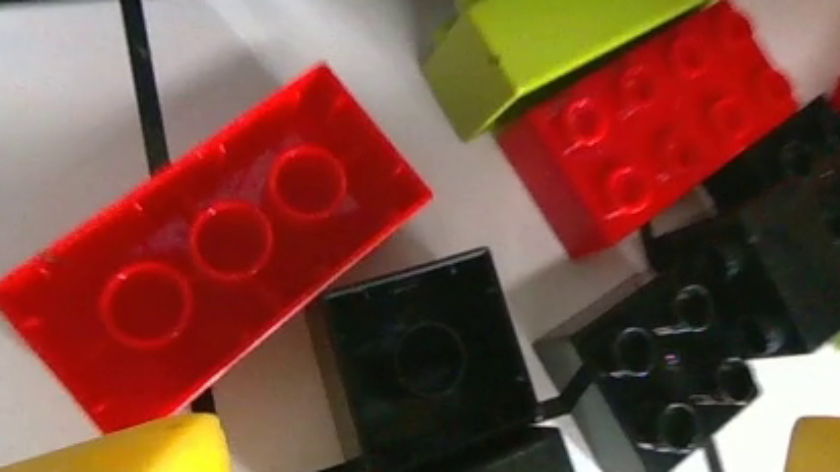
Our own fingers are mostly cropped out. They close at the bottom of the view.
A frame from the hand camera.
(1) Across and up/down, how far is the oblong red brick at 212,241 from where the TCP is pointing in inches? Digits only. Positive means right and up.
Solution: [-1.9, +0.1]
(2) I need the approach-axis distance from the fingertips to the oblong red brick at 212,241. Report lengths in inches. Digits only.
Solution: 1.7
